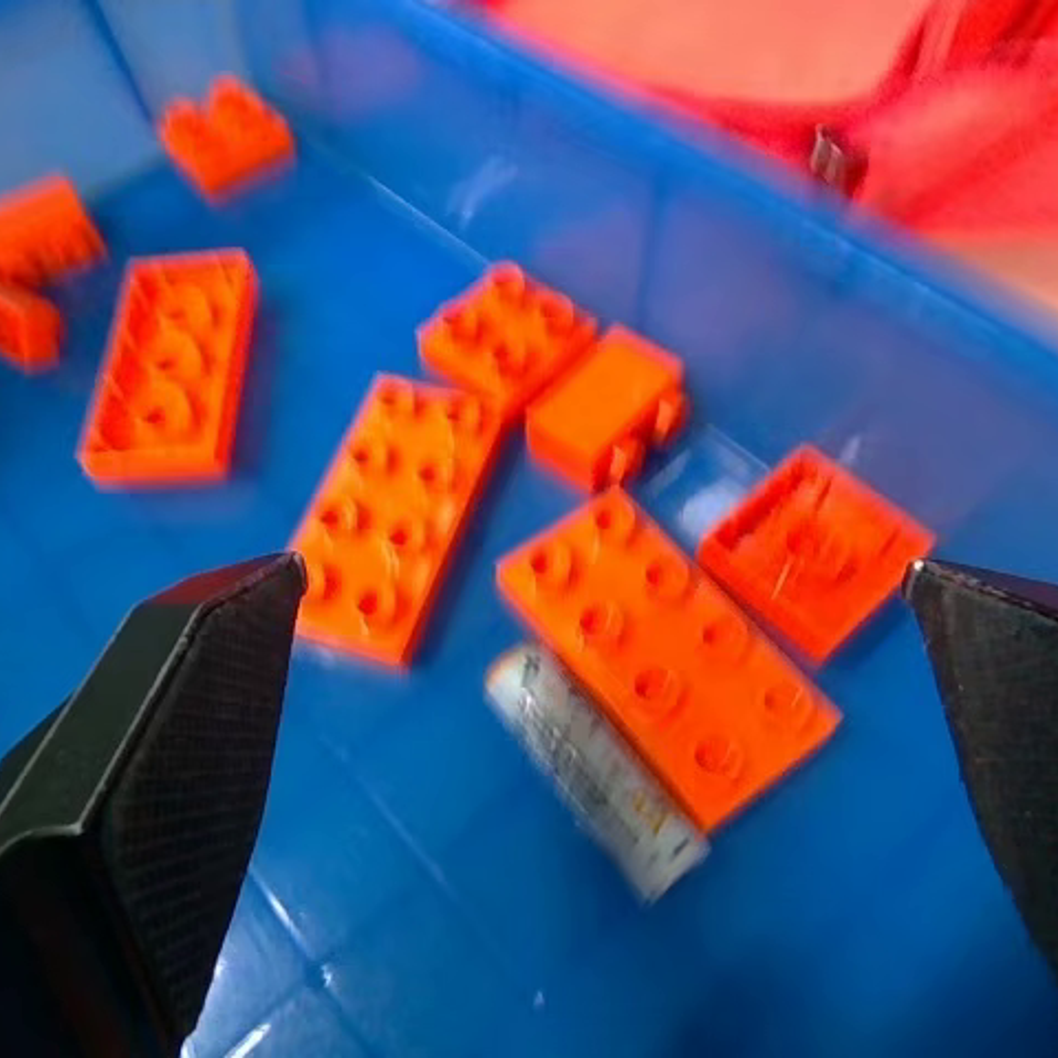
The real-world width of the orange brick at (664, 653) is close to 31 millimetres.
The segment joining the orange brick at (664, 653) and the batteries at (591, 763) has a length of 23 millimetres.
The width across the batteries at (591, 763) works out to 15 millimetres.
